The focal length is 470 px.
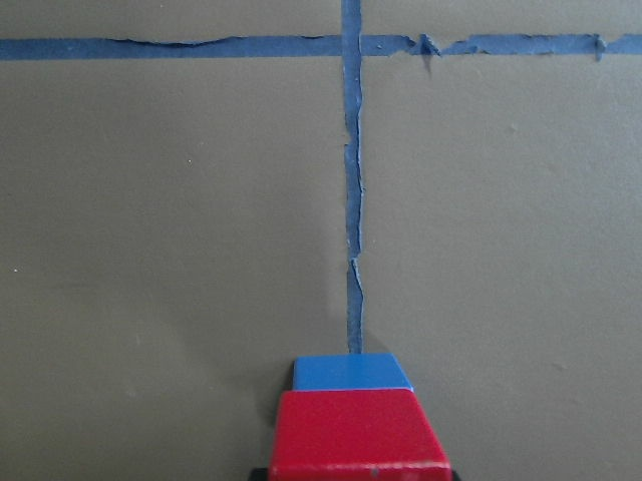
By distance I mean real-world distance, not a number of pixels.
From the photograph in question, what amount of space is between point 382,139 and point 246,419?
0.518 feet

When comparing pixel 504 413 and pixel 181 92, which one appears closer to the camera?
pixel 181 92

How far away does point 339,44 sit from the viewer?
8.95 inches

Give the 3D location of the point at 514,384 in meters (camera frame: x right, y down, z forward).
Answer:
(0.101, 0.074, 0.245)

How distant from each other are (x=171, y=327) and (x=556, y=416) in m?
0.207

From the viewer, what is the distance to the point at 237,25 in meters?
0.224

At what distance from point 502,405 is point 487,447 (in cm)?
2.4

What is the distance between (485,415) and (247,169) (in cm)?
17.7

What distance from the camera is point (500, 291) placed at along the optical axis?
9.49 inches

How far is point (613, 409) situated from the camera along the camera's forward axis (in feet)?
0.816

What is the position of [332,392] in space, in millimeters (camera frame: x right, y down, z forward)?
(4, 57, 178)

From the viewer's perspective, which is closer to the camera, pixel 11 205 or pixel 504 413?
pixel 11 205

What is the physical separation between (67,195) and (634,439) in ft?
1.053

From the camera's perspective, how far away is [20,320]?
23.0 cm

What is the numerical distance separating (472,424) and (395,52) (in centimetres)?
19.5

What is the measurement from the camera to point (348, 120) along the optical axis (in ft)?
0.756

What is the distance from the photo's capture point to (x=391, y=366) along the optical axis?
0.716ft

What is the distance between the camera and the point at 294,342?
238 millimetres

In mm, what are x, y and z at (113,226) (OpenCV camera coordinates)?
(-102, -8, 229)

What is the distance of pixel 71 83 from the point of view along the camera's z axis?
223 millimetres
